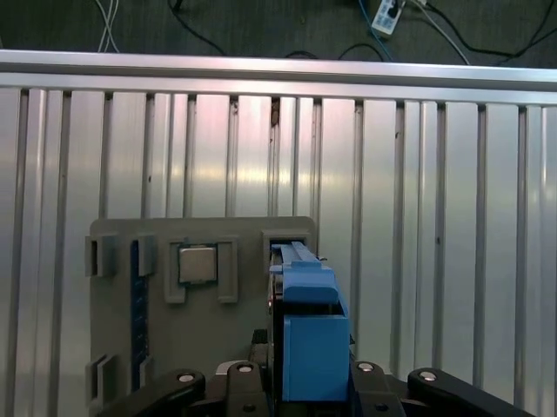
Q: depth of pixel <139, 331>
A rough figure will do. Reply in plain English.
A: I'd estimate 301 millimetres.
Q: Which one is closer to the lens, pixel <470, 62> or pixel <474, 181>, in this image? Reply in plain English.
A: It's pixel <474, 181>.
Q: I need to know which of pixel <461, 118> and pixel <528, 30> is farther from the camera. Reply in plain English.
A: Pixel <528, 30>, by depth.
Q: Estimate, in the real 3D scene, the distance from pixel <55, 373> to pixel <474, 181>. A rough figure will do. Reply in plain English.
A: Around 438 millimetres, point to point.
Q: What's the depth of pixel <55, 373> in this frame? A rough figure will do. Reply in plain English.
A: It's 321 millimetres away.
